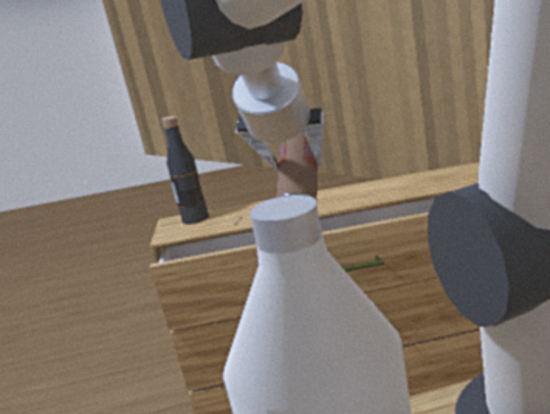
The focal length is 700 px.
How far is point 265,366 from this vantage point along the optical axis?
1.038 feet

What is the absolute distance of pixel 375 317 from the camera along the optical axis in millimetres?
332

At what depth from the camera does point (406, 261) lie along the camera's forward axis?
4.792 ft

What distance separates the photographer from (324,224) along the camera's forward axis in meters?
1.599

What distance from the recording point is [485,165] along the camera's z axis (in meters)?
0.476
